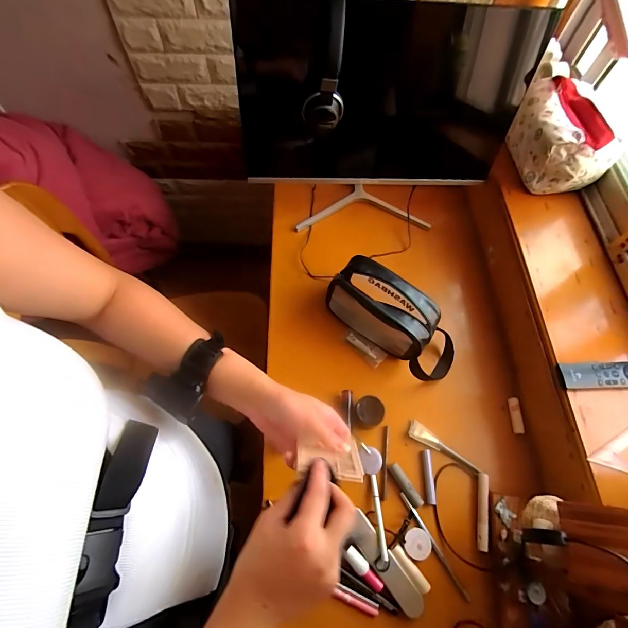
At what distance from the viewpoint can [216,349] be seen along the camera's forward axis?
16.41 inches

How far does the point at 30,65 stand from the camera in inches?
35.04

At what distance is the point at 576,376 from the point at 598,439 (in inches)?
3.84

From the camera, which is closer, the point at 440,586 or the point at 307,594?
the point at 307,594

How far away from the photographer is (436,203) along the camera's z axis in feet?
2.836

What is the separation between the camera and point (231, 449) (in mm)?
763

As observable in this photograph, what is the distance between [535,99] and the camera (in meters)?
0.708

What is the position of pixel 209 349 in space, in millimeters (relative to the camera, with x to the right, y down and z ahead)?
(-121, 41, 415)

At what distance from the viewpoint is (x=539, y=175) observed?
0.725 m

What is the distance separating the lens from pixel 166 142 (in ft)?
3.557

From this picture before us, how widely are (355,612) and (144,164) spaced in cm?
127.7

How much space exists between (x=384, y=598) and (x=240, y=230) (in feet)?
3.993

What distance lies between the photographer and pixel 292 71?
101.6 centimetres

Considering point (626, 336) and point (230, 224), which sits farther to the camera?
point (230, 224)

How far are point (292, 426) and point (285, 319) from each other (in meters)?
0.353

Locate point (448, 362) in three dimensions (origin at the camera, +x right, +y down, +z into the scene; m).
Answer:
(0.262, 0.095, 0.697)

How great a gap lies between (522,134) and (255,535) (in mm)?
871

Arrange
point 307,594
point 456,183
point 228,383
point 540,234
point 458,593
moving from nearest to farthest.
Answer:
point 307,594 < point 228,383 < point 458,593 < point 540,234 < point 456,183

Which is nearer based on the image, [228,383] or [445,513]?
[228,383]

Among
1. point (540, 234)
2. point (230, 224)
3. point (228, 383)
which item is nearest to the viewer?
point (228, 383)

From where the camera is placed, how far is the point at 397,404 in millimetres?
689

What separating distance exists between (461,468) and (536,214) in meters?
0.545

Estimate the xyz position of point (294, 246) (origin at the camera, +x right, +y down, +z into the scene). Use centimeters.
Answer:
(-4.6, -15.6, 82.2)
